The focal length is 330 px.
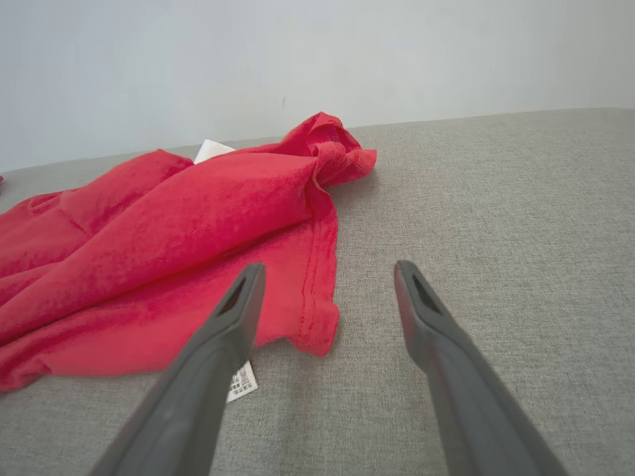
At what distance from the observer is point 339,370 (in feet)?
0.494

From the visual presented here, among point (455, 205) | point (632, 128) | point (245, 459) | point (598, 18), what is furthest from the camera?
point (598, 18)

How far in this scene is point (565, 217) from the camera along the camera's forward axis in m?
0.202

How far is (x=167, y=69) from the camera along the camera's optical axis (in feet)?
1.935

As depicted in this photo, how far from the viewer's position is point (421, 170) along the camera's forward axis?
0.276 meters

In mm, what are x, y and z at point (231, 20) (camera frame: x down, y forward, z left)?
(-337, 532, 132)

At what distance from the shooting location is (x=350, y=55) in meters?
0.534

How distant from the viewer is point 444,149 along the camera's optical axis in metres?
0.307

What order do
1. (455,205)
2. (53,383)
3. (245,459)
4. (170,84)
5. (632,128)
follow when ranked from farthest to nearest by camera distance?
(170,84) → (632,128) → (455,205) → (53,383) → (245,459)

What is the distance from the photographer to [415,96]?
55.1 centimetres

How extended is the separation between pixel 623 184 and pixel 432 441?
242mm

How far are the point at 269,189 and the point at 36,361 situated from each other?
162mm

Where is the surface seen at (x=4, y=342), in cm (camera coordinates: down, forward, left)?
(6.0, 18.8, 18.0)

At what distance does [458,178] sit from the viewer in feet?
0.847

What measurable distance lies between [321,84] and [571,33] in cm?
38.6

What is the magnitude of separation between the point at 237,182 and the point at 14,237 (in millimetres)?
195

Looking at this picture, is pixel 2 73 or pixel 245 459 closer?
pixel 245 459

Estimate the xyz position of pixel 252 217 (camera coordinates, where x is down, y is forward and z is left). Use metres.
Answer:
(-0.012, 0.203, 0.039)

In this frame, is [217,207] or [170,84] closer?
[217,207]

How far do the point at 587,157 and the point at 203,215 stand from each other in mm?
309

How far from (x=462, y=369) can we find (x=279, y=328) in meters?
0.106

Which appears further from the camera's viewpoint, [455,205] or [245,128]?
[245,128]

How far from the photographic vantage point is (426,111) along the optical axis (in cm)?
56.1
